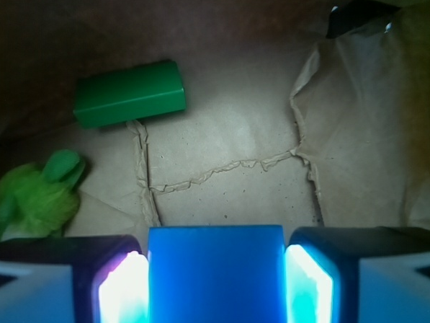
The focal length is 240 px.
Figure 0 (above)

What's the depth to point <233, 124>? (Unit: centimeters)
Approximately 17 cm
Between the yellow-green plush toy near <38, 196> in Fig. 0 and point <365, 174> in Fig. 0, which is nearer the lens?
The yellow-green plush toy near <38, 196> in Fig. 0
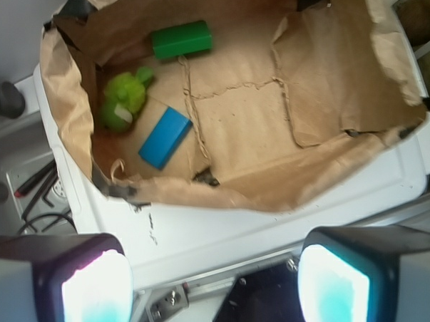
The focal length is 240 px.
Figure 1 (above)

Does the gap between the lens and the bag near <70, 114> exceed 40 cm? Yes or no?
No
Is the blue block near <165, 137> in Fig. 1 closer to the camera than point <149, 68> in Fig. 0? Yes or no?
No
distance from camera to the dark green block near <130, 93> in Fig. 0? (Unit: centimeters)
Approximately 14 cm
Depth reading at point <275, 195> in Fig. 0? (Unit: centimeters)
Approximately 16 cm
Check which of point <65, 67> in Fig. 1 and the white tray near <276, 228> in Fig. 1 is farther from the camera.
The white tray near <276, 228> in Fig. 1
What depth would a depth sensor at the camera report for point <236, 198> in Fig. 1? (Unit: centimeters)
Approximately 14 cm
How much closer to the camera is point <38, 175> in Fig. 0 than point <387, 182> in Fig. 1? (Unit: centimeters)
14 cm
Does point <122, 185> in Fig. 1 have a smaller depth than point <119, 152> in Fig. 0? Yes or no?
Yes
